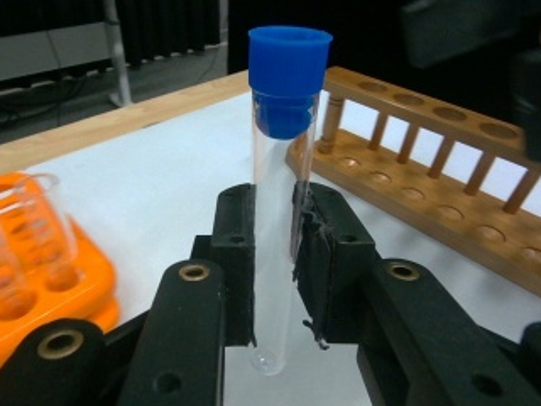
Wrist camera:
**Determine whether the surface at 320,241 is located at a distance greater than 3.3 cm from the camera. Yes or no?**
Yes.

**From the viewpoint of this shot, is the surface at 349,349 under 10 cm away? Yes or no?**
No.

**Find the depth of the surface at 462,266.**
It's 26.6 cm away.

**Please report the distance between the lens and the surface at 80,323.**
It's 6.1 cm away.

